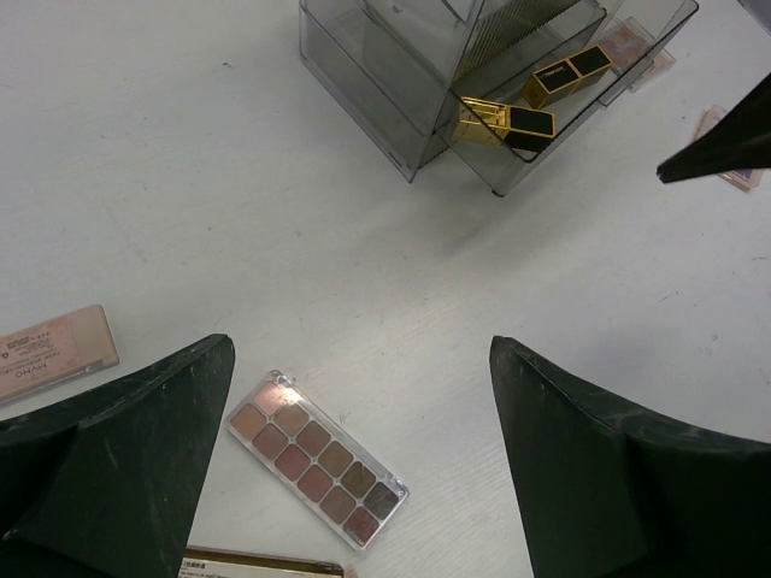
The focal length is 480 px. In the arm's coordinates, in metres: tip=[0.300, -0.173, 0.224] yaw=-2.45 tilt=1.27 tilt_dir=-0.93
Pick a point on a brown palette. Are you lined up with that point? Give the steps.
Brown palette: at (318, 459)
Spot straight below the gripper: (325, 422)
Gap right in the image: about -0.004 m
Gap up in the image: about -0.025 m
Image right, in the arm's axes = (cos(yaw), sin(yaw)) = (cos(-2.45), sin(-2.45)) = (-0.770, -0.638)
Image up, in the arm's axes = (-sin(yaw), cos(yaw)) = (0.638, -0.770)
Move = gap right * image right + gap up * image up = -0.004 * (-0.770, -0.638) + (-0.025) * (0.638, -0.770) = (-0.013, 0.022) m
Target = tip + move = (0.300, -0.173) + (-0.013, 0.022) = (0.287, -0.151) m
Distance to move = sqrt((-0.013)^2 + 0.022^2) = 0.026 m
Lined up (within 0.02 m)? 0.026 >= 0.02, so no
